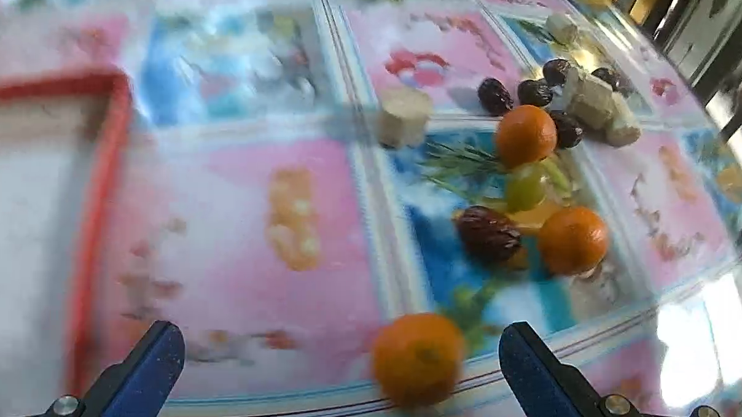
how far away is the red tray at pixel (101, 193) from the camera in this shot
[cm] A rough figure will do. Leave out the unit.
14

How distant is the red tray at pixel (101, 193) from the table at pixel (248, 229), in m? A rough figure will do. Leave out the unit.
0.07

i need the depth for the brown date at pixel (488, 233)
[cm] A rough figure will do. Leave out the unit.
15

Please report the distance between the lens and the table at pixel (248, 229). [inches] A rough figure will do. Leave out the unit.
6

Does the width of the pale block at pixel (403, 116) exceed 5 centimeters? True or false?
false

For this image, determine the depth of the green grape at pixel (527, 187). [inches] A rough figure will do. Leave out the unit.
6

